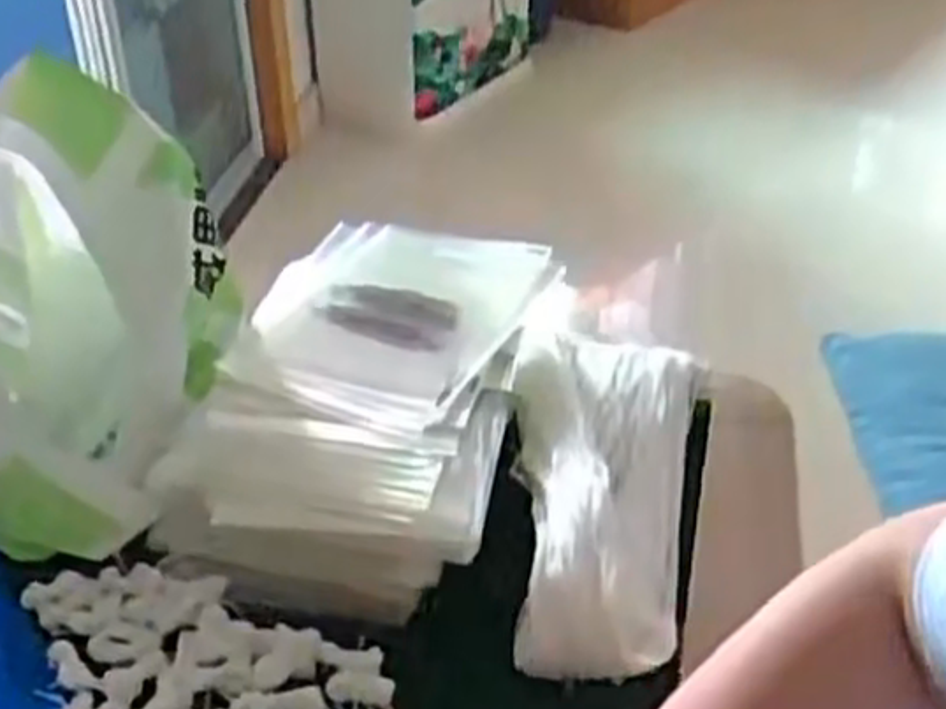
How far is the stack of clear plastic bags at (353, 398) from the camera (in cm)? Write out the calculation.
Opposite edges: (395, 225), (285, 606)
Actual span ~ 21.8 cm
Apparent span = sqrt((395 - 285)**2 + (606 - 225)**2) = 397 px
Focal length ~ 1220 px
Depth = focal length * actual span / apparent span = 1220 * 21.8 / 397 = 67.0 cm
